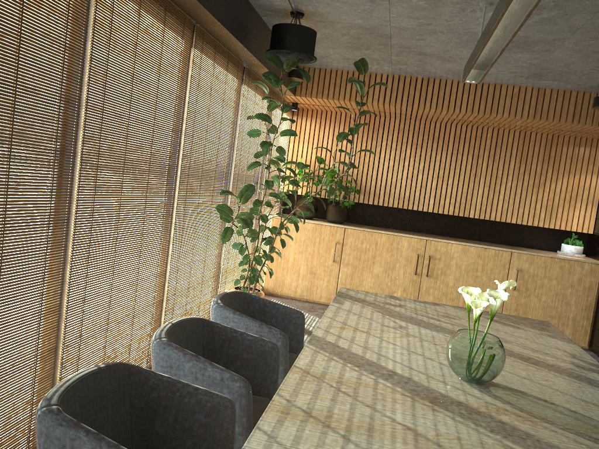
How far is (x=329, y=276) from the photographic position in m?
8.08

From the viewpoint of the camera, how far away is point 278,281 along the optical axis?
8.23 metres

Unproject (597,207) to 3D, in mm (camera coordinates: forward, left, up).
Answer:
(7895, -4536, 263)

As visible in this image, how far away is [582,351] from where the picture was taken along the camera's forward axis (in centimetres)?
359

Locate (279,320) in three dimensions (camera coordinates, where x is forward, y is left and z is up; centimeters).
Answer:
(409, 16, -76)

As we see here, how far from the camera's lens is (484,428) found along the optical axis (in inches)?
84.0

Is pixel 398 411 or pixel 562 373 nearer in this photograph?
pixel 398 411

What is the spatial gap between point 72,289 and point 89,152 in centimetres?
85

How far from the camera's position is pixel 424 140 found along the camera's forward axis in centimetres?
829

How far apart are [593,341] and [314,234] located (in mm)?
4272

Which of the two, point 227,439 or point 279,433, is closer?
point 279,433

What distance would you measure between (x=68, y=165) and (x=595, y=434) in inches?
120

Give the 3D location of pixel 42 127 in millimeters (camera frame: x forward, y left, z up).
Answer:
(2751, 1363, 513)

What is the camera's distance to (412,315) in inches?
158

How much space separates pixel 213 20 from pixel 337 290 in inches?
190

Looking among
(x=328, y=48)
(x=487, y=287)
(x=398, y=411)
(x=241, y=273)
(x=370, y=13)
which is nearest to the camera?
(x=398, y=411)

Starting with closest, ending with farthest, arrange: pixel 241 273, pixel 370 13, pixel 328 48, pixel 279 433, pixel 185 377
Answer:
pixel 279 433, pixel 185 377, pixel 370 13, pixel 328 48, pixel 241 273

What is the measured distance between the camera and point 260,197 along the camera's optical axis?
738 centimetres

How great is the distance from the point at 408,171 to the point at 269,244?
3.26m

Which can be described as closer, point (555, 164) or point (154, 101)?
point (154, 101)

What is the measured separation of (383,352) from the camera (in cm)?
298

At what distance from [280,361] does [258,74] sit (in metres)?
3.93

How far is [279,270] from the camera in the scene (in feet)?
27.0
